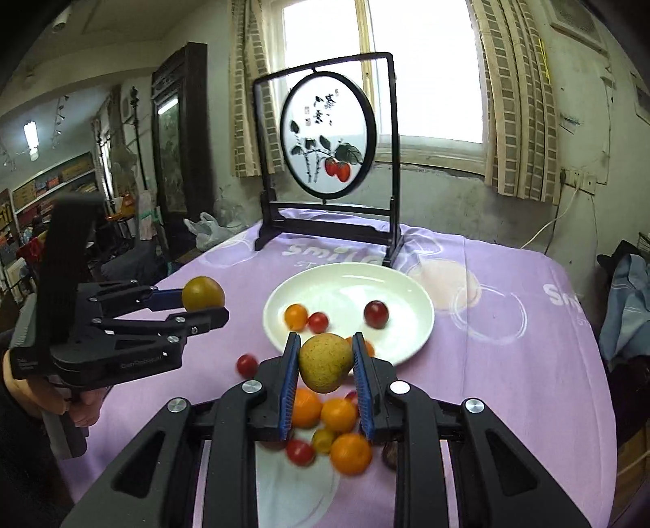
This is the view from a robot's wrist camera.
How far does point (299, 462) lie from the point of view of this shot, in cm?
Its depth is about 19.4cm.
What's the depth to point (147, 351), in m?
It's about 0.104m away.
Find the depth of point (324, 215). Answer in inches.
29.3in or so.
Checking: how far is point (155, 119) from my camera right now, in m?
I'd say 1.287m.
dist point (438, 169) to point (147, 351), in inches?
I get 44.9in.
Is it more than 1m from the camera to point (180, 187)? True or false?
true
